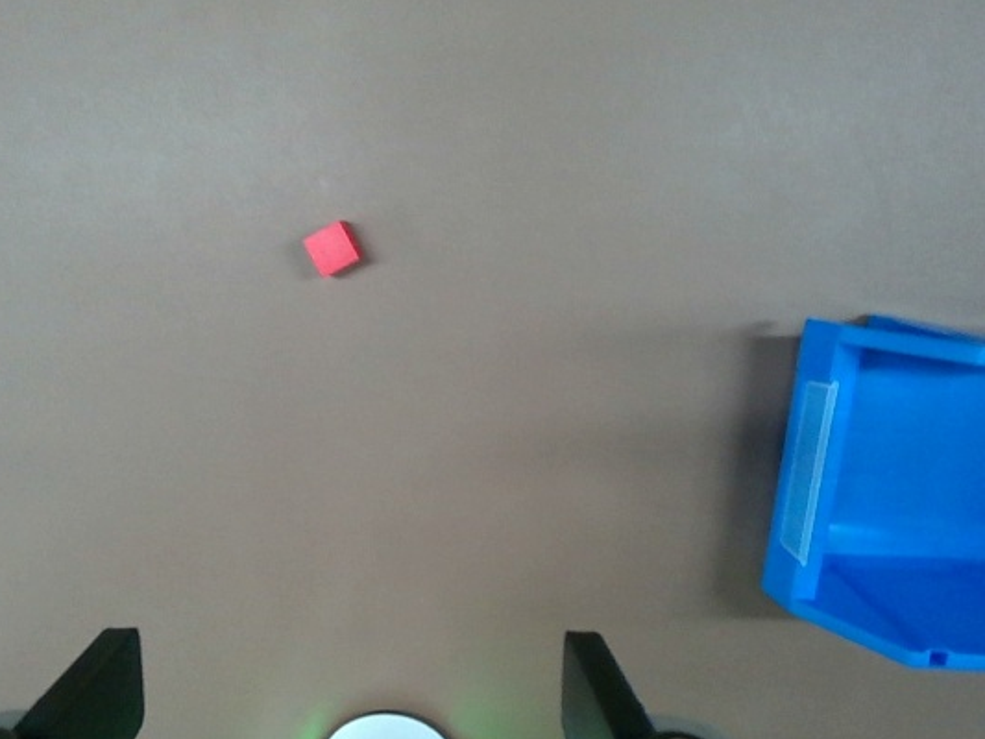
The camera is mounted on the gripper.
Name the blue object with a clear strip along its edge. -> It is a blue plastic bin.
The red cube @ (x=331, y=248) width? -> roughly 4.3 centimeters
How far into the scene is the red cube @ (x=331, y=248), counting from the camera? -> roughly 58.6 centimeters
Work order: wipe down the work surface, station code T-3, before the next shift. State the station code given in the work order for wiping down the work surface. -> The station code is T-3.
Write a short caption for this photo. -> Red cube and blue bin on a grey surface
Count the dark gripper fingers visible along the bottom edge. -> There are two dark gripper fingers.
